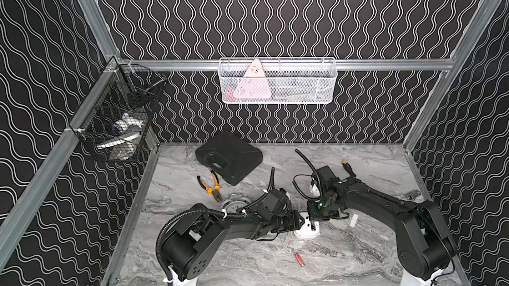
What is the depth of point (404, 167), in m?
1.15
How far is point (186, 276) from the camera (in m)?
0.50
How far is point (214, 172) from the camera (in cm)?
111.8
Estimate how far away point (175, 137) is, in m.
1.25
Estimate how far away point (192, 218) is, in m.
0.54
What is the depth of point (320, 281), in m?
0.85
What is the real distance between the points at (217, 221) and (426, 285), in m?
0.46
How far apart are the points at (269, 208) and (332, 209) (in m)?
0.20
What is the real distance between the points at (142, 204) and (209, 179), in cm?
27.5
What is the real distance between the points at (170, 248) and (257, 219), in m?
0.25
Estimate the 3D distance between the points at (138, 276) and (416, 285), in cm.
79.6
